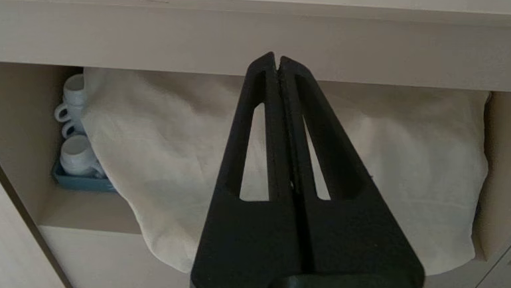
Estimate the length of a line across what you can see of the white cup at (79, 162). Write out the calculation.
True size: about 7.8 cm
Opposite edges: (68, 138), (86, 175)
Apparent size = sqrt((86 - 68)^2 + (175 - 138)^2) = 41 px
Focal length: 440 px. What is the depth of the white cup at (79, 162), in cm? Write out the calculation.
Depth = focal length * true size / apparent size = 440 * 7.8 / 41 = 83.7 cm
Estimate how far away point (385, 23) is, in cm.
42.8
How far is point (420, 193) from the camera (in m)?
0.729
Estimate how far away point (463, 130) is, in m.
0.713
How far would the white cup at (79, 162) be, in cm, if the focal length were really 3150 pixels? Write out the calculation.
Depth = focal length * true size / apparent size = 3150 * 7.8 / 41 = 599.3 cm
